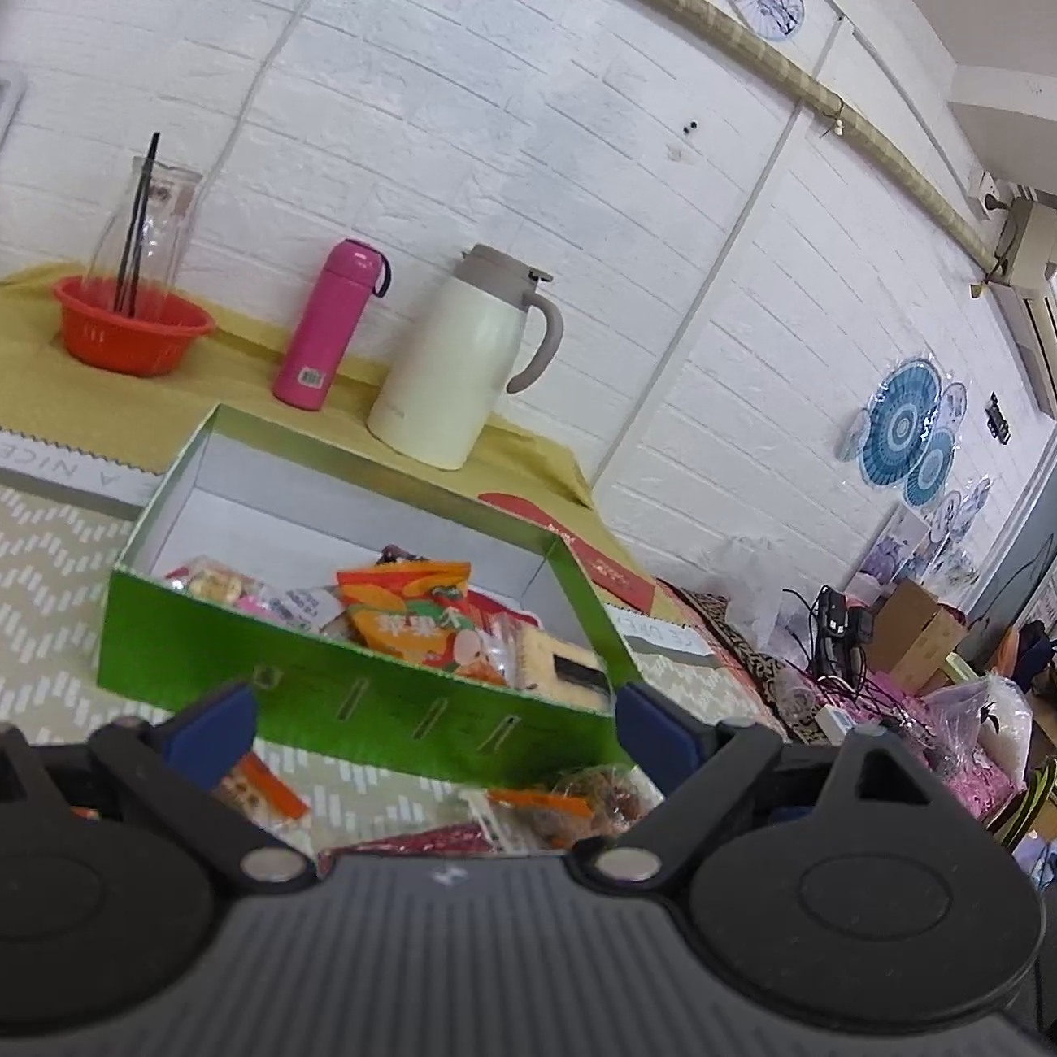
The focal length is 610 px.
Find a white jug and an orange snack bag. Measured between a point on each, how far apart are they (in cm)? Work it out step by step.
White jug: pixel (437, 398), depth ≈ 66.8 cm
Orange snack bag: pixel (410, 611), depth ≈ 30.5 cm
Gap across the image ≈ 19.6 cm
Depth gap = 66.8 − 30.5 = 36.3 cm
Straight-line distance = √(gap across the image² + depth gap²) = √(19.6² + 36.3²) = 41.3 cm
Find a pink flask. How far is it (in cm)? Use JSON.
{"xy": [355, 269], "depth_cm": 60.7}
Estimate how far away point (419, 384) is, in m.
0.67
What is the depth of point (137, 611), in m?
0.21
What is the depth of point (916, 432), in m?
1.08
